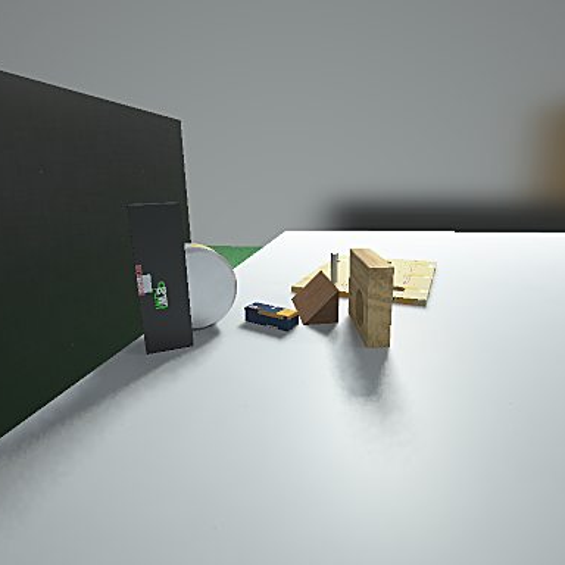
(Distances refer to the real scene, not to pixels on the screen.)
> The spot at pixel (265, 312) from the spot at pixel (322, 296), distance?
Approx. 7 cm.
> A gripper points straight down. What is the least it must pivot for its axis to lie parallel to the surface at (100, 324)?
Approx. 0°.
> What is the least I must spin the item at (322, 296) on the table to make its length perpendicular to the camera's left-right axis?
Approx. 6°.
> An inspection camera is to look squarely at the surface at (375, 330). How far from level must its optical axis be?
Approx. 0°.
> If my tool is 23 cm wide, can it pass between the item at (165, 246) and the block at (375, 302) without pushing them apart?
No.
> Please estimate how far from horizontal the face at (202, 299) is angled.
Approx. 90°.
